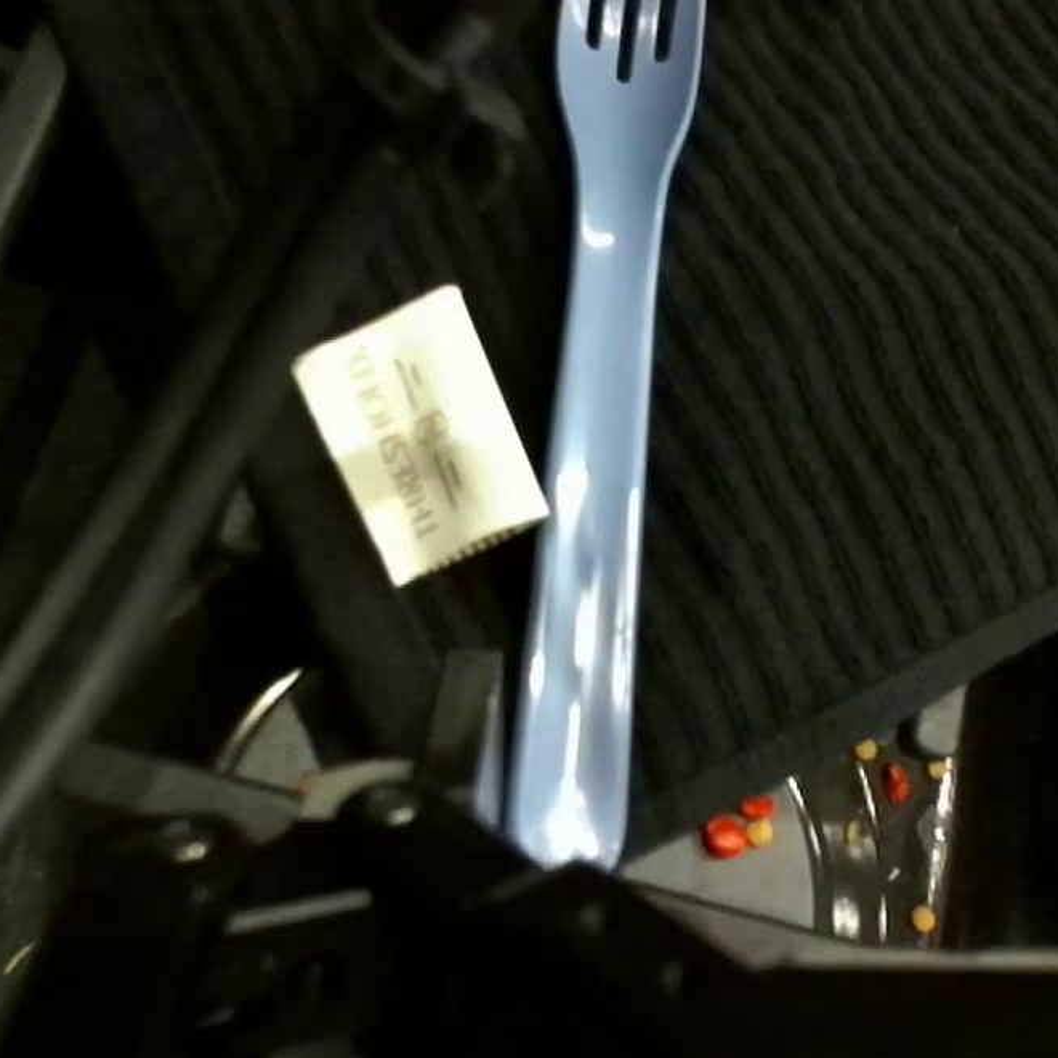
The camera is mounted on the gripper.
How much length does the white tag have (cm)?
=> approximately 4.1 cm
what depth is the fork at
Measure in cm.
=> approximately 17.8 cm
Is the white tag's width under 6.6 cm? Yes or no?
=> yes
